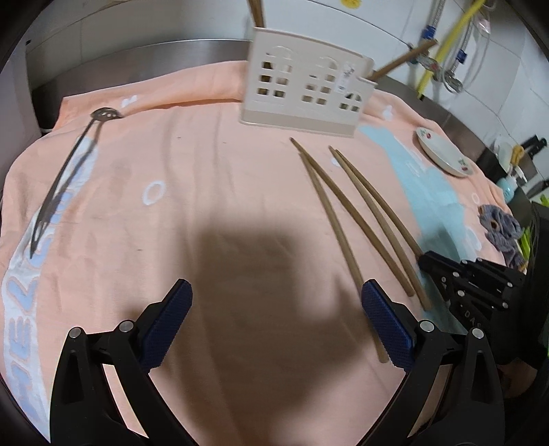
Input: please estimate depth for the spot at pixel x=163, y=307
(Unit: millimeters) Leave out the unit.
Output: 78
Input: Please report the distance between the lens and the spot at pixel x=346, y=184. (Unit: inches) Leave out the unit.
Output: 9.2
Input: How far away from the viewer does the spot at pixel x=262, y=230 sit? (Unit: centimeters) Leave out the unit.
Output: 17.1
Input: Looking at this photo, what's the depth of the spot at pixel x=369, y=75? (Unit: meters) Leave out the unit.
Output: 0.232
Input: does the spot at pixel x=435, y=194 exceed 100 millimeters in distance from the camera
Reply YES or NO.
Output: YES.
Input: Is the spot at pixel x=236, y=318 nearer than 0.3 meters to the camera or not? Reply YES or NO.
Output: YES.
